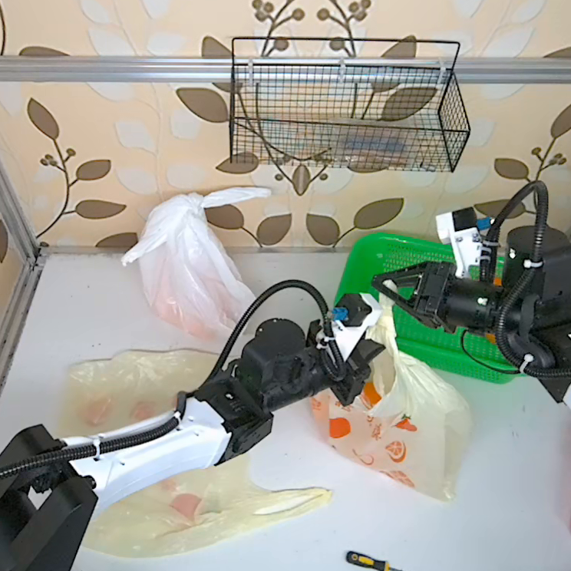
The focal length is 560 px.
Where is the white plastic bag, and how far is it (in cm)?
(195, 285), 100.2 cm
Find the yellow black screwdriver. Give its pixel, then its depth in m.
(364, 560), 0.821 m
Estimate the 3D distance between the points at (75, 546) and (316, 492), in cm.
49.1
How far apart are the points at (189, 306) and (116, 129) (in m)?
0.357
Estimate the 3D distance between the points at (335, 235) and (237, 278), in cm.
30.5
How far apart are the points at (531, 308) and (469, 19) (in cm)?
54.7
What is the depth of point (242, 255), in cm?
123.4
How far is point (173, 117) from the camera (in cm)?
101.9
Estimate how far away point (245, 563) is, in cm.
83.5
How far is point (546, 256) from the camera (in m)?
0.548
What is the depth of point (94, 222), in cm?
119.7
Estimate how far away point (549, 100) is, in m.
0.985
